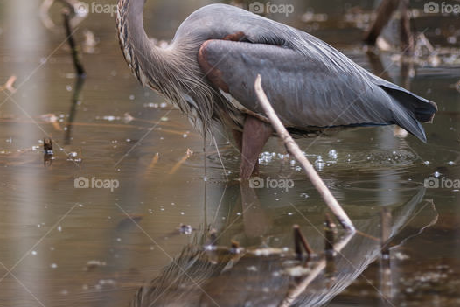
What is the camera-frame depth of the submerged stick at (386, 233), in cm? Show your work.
Edges: (386, 207), (385, 259)
Actual size across the view ≈ 26.1 cm
Size in pixels = √((386 − 385)² + (259 − 207)²) = 52 px
Focal length ≈ 2230 px
Distance = focal length × actual size ÷ size in pixels = 2230 × 26.1 ÷ 52 = 1119.3 cm
